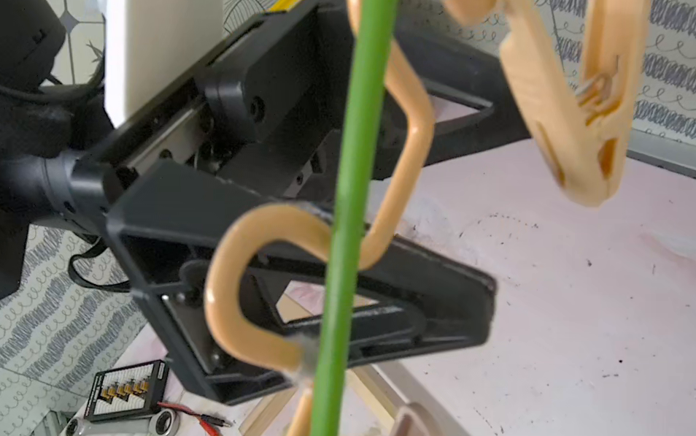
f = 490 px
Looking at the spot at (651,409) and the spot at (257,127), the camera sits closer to the spot at (257,127).
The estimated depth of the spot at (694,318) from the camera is forty centimetres.
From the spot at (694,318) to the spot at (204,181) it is forty-two centimetres.
